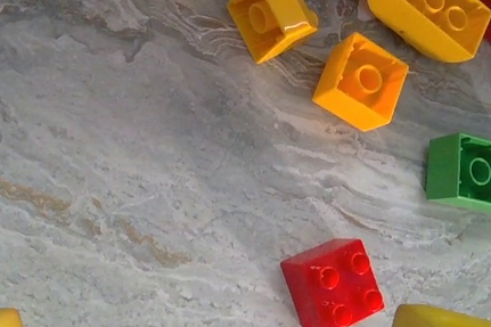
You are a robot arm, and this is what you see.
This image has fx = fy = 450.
[request] Can you estimate how wide the orange lego at (361,81) actually is? [m]
[reply] About 0.036 m.
[request] Is the red lego at (332,280) farther from the camera than the green brick at (475,174), or is it the other way around?
[reply] The more distant is the green brick.
[request] how far is it the red lego at (332,280) to the green brick at (475,174)
[m]
[reply] 0.102 m or so.
